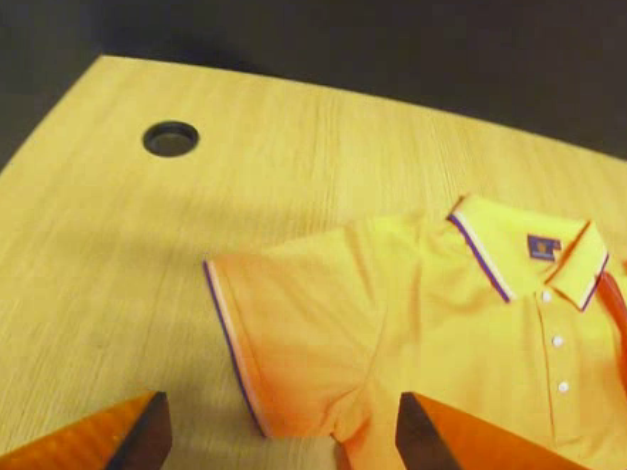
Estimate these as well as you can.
Prompt: Where along the depth axis is the spot at x=589, y=169, counting from the camera?
A: 32.0 centimeters
B: 53.6 centimeters
C: 19.1 centimeters
D: 89.8 centimeters
Response: B

Prompt: For this image, determine the depth of the spot at x=171, y=398.
A: 43.8 centimeters
B: 25.7 centimeters
Response: B

Prompt: What is the true 3D distance from the spot at x=589, y=169 to the spot at x=243, y=283?
A: 26.7 centimeters
B: 49.6 centimeters
Response: B

Prompt: In the actual world, the spot at x=300, y=277 is how far from the spot at x=258, y=463?
A: 28.3 centimeters
B: 49.8 centimeters
C: 16.1 centimeters
Response: C

